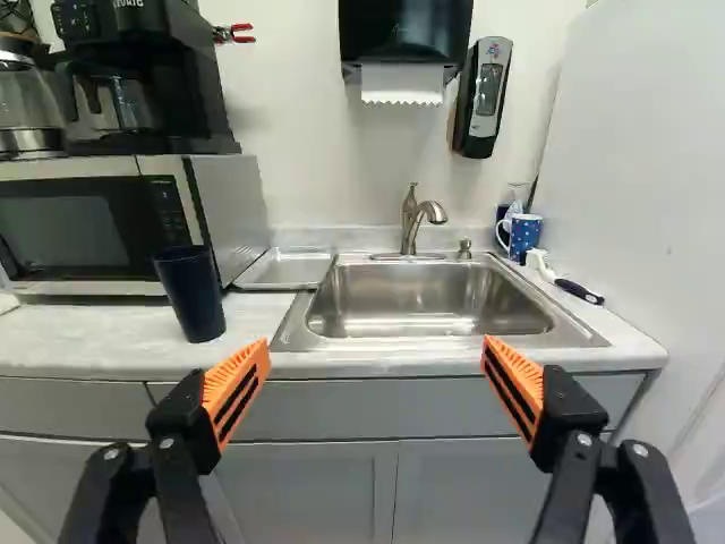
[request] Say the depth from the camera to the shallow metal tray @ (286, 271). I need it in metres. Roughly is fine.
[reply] 0.81 metres.
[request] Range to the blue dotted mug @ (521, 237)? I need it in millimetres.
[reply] Close to 845 millimetres.
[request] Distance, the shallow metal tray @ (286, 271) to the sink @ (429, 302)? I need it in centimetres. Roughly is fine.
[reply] About 48 centimetres.
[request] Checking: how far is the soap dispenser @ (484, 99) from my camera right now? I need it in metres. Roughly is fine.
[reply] Close to 0.75 metres.
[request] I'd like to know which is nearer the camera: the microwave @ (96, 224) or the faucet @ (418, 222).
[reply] Closer: the microwave
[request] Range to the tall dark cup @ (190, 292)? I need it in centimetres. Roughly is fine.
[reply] 47 centimetres or so.
